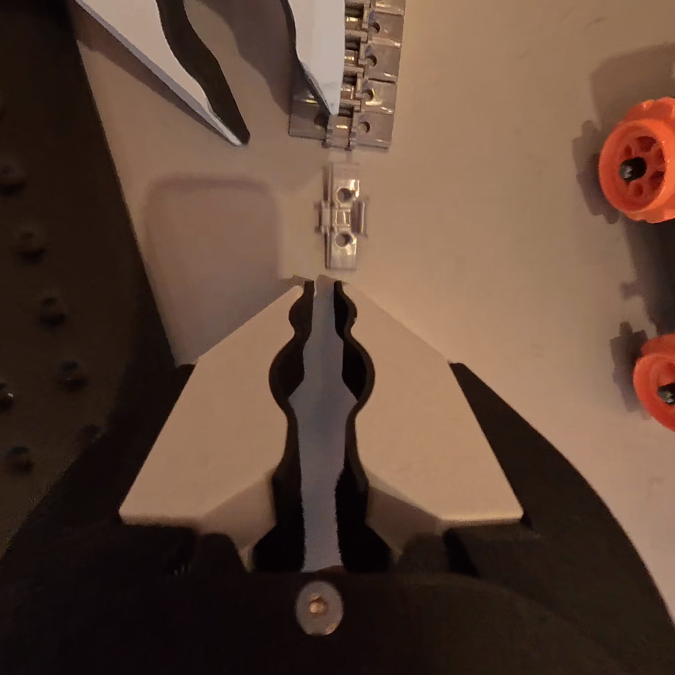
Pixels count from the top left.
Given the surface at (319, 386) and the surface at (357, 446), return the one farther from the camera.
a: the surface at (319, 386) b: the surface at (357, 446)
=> a
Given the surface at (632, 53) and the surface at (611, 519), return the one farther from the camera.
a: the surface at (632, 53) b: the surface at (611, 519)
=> a
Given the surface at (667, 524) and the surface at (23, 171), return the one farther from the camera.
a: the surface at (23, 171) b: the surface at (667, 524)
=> b
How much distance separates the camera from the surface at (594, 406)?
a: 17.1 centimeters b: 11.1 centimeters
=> a
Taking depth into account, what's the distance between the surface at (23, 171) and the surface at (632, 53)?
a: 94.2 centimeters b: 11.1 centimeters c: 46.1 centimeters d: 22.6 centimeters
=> d
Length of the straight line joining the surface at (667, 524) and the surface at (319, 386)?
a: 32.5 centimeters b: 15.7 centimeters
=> b
